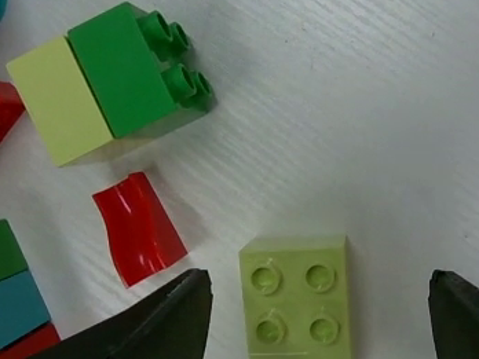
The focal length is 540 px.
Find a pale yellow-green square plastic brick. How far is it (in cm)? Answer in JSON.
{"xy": [299, 304], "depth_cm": 16.1}
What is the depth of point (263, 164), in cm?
17.5
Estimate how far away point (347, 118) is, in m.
0.171
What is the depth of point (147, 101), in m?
0.144
